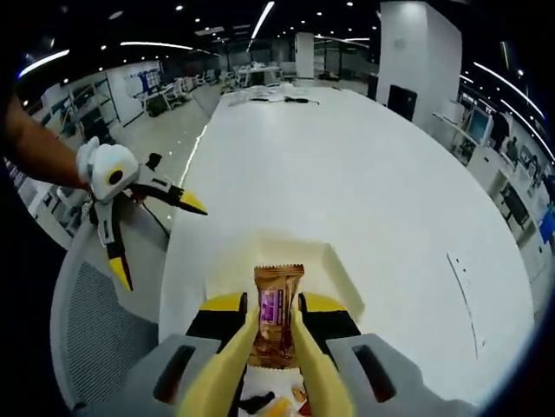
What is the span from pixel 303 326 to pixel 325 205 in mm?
321

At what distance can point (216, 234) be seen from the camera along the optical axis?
0.333 meters

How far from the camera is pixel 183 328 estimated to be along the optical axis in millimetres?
215

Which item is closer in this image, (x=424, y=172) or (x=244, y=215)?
(x=244, y=215)

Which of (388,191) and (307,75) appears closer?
(388,191)

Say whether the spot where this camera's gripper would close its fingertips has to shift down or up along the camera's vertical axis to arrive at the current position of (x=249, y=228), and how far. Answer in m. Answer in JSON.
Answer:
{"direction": "up", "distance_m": 0.027}

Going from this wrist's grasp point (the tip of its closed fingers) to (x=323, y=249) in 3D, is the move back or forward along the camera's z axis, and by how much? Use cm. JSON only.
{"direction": "forward", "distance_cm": 14.3}

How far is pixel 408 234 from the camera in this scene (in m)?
0.305

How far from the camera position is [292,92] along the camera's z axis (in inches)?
42.28

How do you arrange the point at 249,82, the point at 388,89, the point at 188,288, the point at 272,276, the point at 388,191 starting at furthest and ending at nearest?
1. the point at 249,82
2. the point at 388,89
3. the point at 388,191
4. the point at 188,288
5. the point at 272,276

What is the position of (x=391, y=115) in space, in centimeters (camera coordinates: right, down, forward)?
(73.3, -60.5, 85.3)

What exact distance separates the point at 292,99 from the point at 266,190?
2.694 feet

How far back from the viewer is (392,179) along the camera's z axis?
0.426 meters

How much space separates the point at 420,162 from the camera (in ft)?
1.623

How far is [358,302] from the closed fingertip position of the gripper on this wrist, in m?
0.145

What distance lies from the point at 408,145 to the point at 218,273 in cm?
81.0

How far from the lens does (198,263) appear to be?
0.294 metres

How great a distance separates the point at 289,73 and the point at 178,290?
20.157 ft

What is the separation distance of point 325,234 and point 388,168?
330 millimetres

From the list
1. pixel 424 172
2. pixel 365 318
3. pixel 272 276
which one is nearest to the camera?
pixel 272 276

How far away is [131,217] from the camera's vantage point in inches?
10.85

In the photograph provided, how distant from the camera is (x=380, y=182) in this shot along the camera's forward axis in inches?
16.45

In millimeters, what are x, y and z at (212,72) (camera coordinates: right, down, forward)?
(-2001, -4600, 4467)

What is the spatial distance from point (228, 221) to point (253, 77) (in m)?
5.339

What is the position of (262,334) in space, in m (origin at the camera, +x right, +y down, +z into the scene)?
(-0.008, 0.079, 0.100)

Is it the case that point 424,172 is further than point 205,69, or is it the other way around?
point 205,69

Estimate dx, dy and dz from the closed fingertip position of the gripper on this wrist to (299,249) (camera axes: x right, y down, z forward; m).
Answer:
(0.028, 0.002, 0.152)
